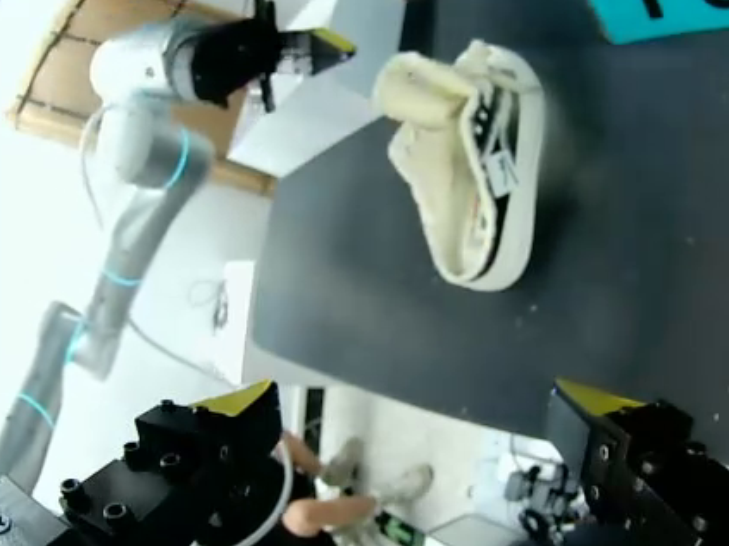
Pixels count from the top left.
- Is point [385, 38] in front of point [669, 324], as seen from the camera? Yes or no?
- No.
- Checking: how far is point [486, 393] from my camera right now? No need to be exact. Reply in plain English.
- The estimated depth of point [486, 393] from the camera is 304 mm.
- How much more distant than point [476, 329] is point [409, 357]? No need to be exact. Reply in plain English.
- The difference in camera distance, point [409, 357] minus point [476, 329], is 64 mm.
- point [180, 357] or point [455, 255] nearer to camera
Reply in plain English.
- Checking point [180, 357] against point [455, 255], the one with less depth is point [455, 255].
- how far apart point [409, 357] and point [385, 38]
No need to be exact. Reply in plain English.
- Measured in 3D, the distance from point [409, 357] to point [385, 38] is 502 mm.
